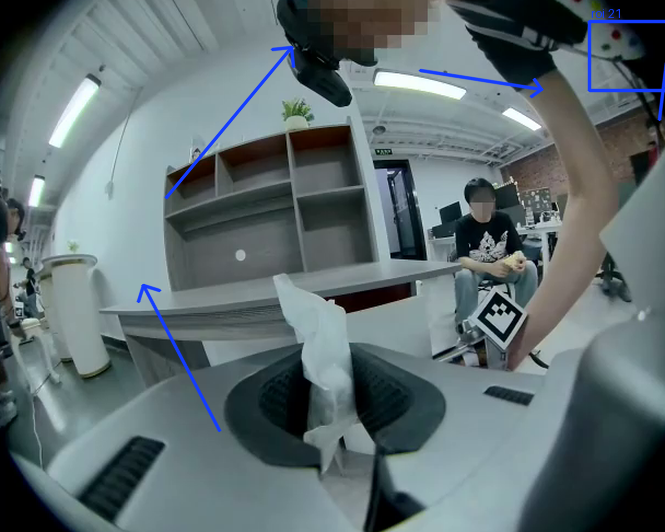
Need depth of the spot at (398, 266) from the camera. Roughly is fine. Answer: 0.37m.
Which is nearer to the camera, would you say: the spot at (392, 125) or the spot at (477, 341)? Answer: The spot at (477, 341).
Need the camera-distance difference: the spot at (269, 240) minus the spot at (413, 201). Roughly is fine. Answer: -2.74m.
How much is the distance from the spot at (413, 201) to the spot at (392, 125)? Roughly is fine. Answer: 1.74m.
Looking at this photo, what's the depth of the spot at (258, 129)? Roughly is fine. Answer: 0.64m.
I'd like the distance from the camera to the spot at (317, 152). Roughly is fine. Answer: 0.66m.
